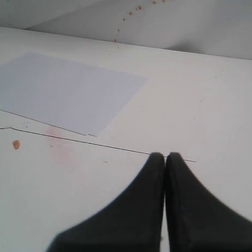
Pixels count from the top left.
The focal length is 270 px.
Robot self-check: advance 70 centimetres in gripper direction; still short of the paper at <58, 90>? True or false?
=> false
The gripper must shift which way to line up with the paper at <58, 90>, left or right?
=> left
